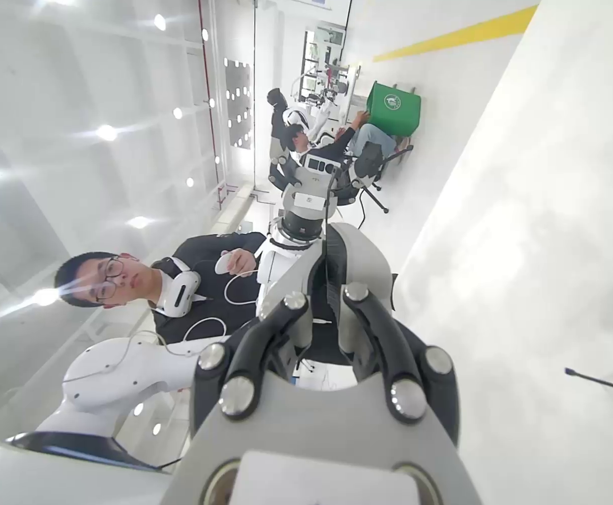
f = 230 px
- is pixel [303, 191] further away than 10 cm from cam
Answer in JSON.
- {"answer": true}
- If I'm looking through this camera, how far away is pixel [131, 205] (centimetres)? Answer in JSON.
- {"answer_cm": 470}
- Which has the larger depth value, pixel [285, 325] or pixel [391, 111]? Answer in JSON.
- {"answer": "pixel [391, 111]"}
